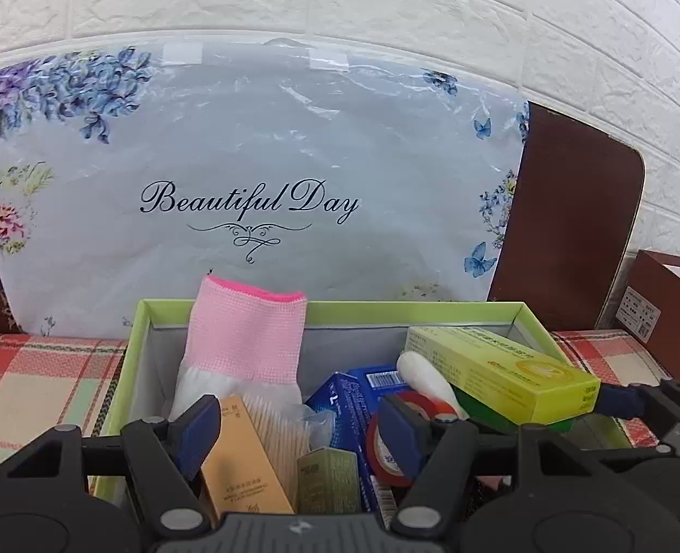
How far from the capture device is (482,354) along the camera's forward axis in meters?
0.231

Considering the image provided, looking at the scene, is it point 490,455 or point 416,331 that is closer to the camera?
point 490,455

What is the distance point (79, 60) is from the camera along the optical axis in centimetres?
23.0

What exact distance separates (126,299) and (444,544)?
1.137 ft

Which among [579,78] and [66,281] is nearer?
[66,281]

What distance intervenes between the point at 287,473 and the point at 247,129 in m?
0.238

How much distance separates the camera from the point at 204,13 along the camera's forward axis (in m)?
0.254

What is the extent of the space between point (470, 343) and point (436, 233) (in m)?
0.138

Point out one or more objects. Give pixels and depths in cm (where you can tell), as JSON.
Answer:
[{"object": "green-rimmed open box", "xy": [333, 308], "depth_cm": 26.4}, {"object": "olive carton", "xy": [330, 479], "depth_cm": 17.5}, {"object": "yellow-green box", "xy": [501, 376], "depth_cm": 20.0}, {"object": "pink glove", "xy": [246, 338], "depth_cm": 22.9}, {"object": "tan carton", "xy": [246, 468], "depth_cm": 16.1}, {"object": "red tape roll", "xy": [375, 454]}]

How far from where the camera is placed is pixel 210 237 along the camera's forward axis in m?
0.319

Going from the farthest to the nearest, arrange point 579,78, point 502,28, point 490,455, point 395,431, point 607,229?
point 607,229 > point 579,78 > point 502,28 > point 395,431 > point 490,455

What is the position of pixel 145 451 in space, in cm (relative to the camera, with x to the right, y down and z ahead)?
(-4.3, 3.9, 7.7)

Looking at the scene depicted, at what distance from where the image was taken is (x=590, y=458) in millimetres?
74

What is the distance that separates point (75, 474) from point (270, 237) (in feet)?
0.914

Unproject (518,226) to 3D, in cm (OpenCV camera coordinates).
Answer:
(18.1, -5.3, 37.8)

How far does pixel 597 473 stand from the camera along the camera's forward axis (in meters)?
0.066

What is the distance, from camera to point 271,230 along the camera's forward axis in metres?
0.327

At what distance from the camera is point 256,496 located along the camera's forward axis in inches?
5.95
